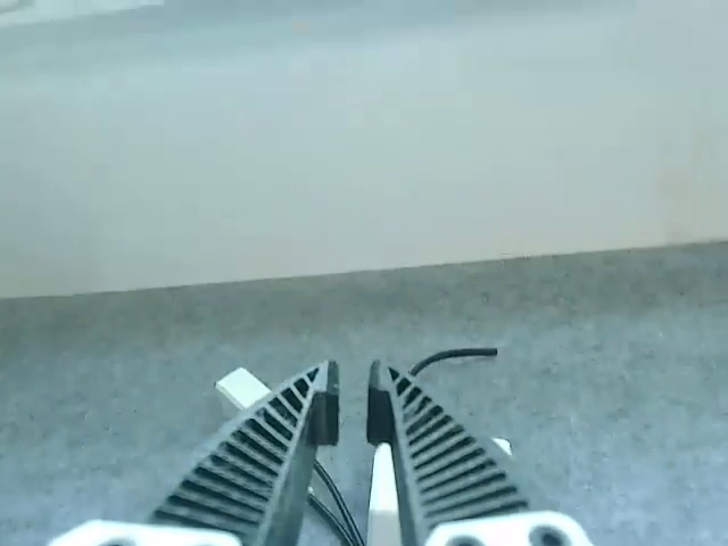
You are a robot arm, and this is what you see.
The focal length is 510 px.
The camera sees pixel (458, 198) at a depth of 43.2 centimetres.
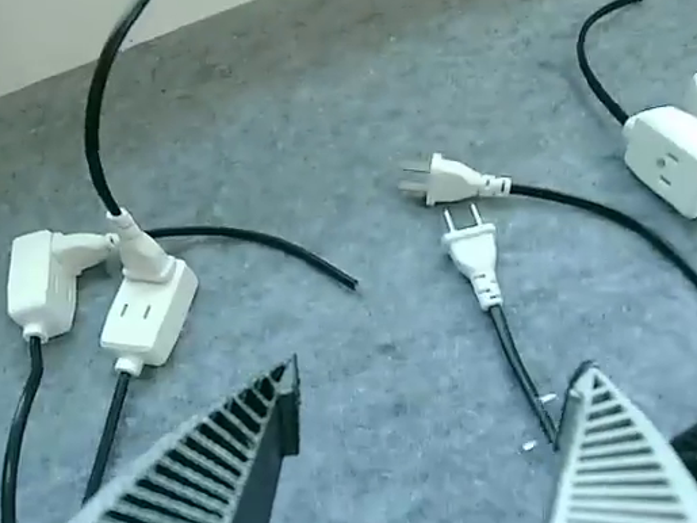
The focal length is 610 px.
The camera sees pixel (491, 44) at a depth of 35.5 centimetres.
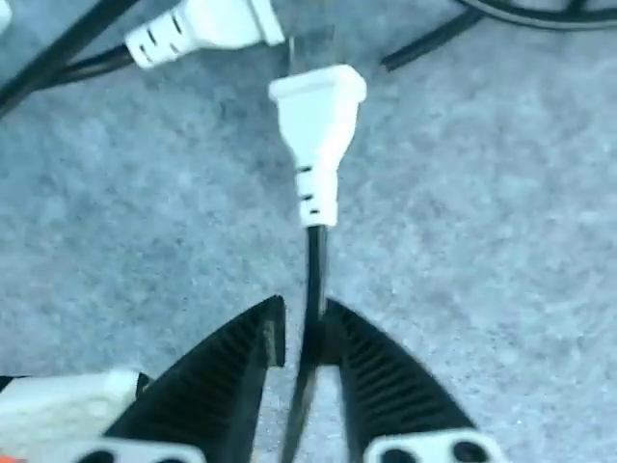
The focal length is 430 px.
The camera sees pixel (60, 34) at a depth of 11.7 centimetres.
